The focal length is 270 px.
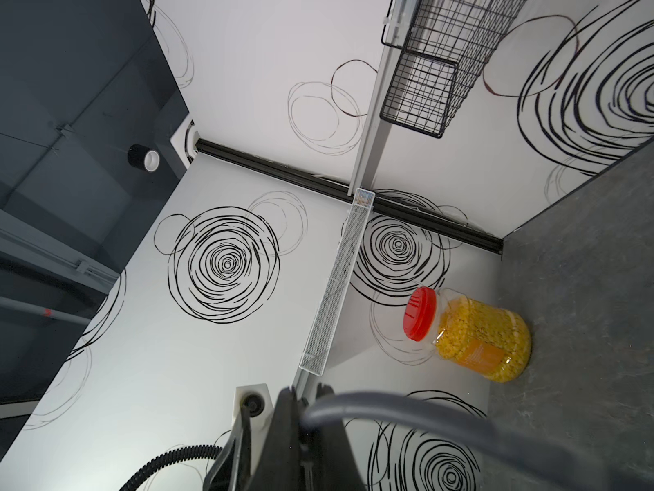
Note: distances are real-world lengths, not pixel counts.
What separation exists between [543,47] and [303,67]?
1.325ft

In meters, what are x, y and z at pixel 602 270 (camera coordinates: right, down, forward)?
(0.420, 0.036, 0.456)

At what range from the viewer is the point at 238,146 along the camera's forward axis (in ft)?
2.808

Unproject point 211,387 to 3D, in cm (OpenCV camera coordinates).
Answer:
(-27.2, 31.0, 62.4)

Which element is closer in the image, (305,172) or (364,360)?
(364,360)

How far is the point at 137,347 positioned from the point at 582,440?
845mm

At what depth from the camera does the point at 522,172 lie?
0.624 m

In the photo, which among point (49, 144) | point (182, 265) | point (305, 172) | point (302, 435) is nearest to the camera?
point (302, 435)

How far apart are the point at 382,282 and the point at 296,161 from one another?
0.419 metres

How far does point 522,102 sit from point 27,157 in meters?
2.957

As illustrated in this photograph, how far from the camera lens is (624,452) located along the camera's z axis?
0.350 metres

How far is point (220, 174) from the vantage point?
0.855m

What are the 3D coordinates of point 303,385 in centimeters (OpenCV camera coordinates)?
(-5.7, 29.6, 62.3)

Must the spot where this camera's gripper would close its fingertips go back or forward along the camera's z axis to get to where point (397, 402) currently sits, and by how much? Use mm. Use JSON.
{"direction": "back", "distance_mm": 46}

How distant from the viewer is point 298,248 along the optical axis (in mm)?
779

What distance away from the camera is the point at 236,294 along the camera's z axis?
71.3cm

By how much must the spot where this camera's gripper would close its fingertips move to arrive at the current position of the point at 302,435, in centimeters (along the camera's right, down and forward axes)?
(0.0, 0.0, -1.8)

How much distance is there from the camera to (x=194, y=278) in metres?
0.718

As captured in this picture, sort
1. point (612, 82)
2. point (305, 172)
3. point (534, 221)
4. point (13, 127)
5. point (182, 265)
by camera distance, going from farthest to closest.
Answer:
point (13, 127) > point (305, 172) > point (182, 265) > point (534, 221) > point (612, 82)

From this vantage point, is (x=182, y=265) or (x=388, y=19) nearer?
(x=388, y=19)

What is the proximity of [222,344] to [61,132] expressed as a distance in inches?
100.70

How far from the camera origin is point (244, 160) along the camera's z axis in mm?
856

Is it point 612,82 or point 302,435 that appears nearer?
point 302,435

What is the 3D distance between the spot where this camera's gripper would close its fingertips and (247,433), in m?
0.104

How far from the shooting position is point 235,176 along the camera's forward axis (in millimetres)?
856

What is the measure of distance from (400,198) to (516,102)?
1.165ft

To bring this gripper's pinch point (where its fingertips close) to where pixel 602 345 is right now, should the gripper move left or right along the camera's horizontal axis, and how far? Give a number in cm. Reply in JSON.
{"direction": "right", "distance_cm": 39.1}
